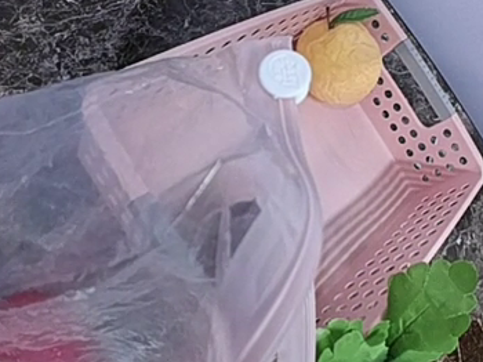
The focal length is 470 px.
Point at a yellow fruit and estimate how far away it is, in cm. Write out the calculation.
Location: (342, 54)
Edge pixels: (331, 28), (355, 103)
Apparent span = √((355 − 331)² + (103 − 28)²) = 79 px
Actual span ≈ 6.7 cm
Distance = focal length × actual span ÷ apparent span = 470 × 6.7 ÷ 79 = 39.9 cm
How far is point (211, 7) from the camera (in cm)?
41.5
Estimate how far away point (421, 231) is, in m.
0.355
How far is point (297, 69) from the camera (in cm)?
14.1
